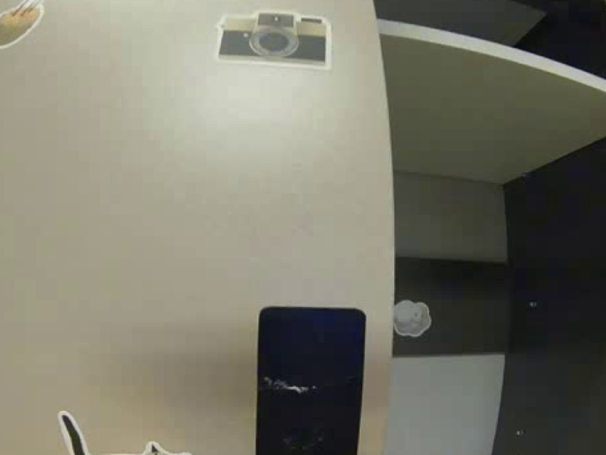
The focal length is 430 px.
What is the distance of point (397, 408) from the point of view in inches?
15.90

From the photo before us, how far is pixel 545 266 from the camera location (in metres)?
0.382

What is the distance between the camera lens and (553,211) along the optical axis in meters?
0.371

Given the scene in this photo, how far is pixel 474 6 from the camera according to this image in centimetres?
33.9

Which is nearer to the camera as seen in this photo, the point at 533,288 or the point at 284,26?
the point at 284,26

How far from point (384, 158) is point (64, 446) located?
0.555 feet

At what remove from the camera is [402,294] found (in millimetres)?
421

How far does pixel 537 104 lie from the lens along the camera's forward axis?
0.254 metres

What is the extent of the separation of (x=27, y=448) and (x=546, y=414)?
0.434 metres

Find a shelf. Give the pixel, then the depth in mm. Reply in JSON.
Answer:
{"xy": [497, 96], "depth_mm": 253}

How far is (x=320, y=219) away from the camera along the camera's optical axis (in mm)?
146

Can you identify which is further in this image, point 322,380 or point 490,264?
point 490,264

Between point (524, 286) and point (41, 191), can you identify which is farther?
point (524, 286)

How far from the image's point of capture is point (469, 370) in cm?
42.3

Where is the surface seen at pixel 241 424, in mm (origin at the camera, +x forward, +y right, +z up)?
(127, -20, -74)

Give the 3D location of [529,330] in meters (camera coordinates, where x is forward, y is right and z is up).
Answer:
(0.399, 0.246, -0.114)

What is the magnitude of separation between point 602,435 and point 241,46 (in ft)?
1.308

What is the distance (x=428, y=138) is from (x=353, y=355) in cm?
25.7
